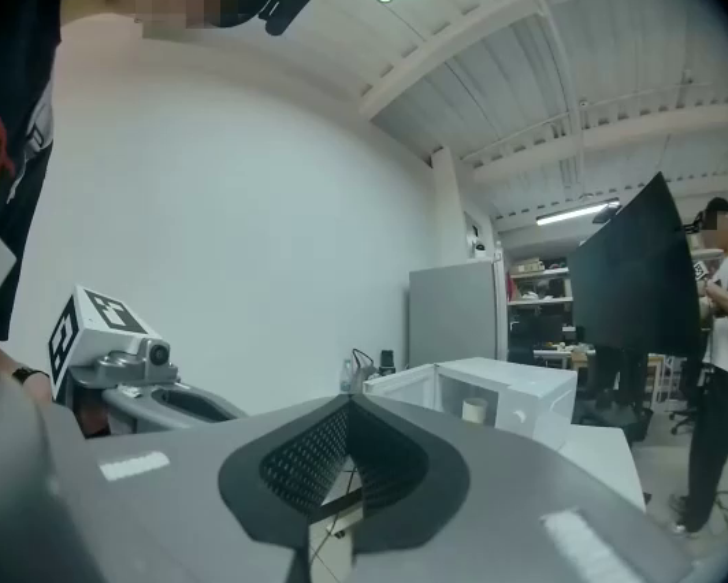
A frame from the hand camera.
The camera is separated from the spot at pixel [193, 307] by 66.2 cm.
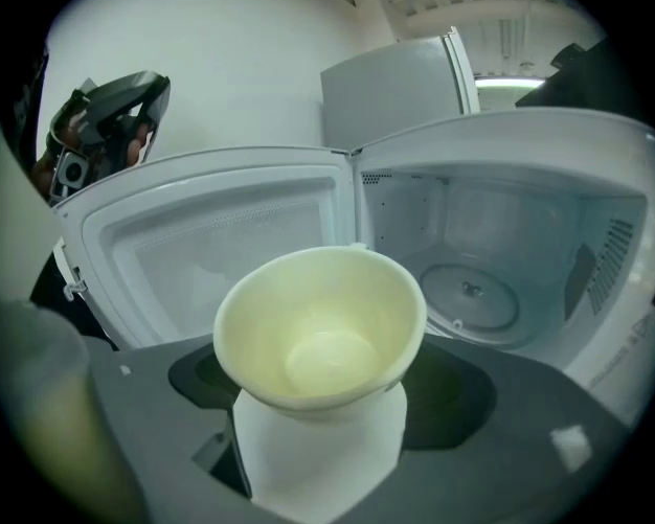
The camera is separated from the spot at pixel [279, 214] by 18.9 cm.
